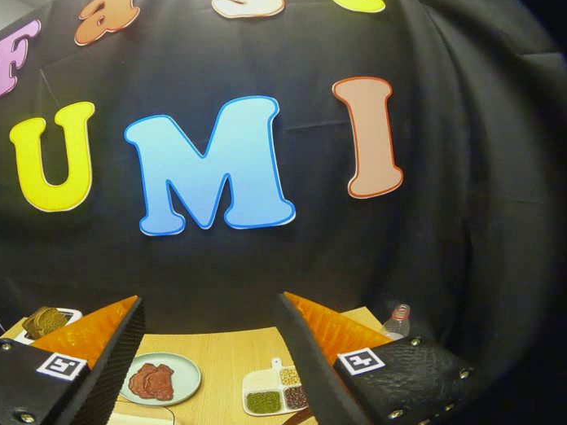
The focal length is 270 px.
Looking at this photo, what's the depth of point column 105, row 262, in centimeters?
52.8 cm
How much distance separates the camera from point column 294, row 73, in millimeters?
508 mm
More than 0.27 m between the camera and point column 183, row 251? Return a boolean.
True
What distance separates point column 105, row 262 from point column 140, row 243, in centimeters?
12.4 cm
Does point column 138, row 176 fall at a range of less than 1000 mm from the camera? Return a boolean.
True
